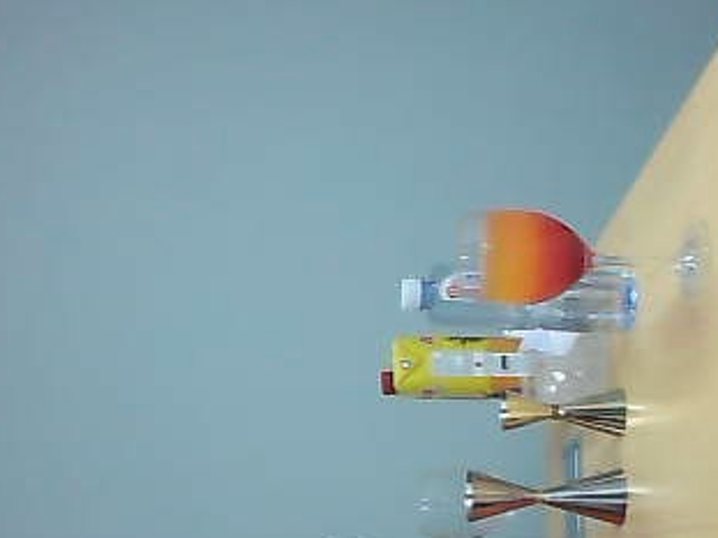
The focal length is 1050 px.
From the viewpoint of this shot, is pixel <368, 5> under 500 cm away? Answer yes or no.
yes

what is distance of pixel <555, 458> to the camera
about 137 cm

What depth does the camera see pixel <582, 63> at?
about 235 cm

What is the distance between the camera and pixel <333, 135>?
about 224 cm

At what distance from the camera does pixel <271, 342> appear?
about 206 cm

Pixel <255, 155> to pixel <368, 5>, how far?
about 44 cm

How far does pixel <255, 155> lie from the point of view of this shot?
about 220 cm

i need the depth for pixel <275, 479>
about 196 cm

